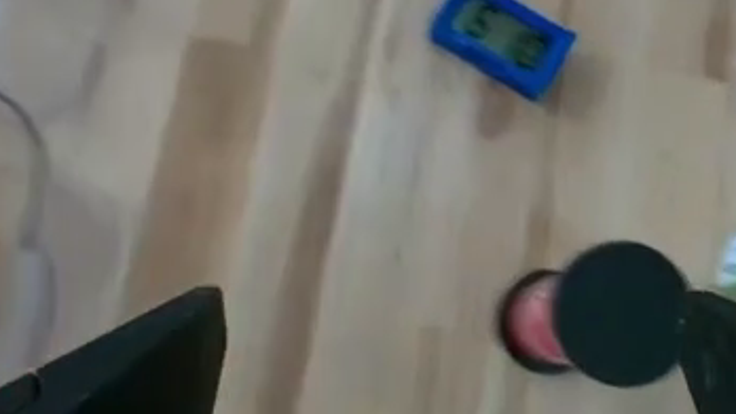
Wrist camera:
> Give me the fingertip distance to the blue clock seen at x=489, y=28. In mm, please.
Around 244 mm to the blue clock seen at x=489, y=28.
